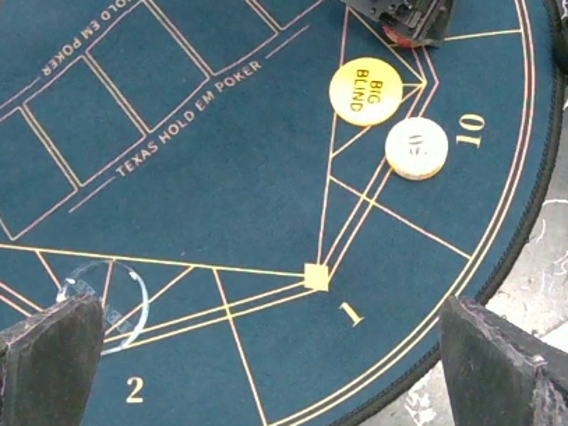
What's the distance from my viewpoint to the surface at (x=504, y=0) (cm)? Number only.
43
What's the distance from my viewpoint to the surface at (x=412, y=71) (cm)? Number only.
43
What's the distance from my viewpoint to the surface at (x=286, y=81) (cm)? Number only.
44
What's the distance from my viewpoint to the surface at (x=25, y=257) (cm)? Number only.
43
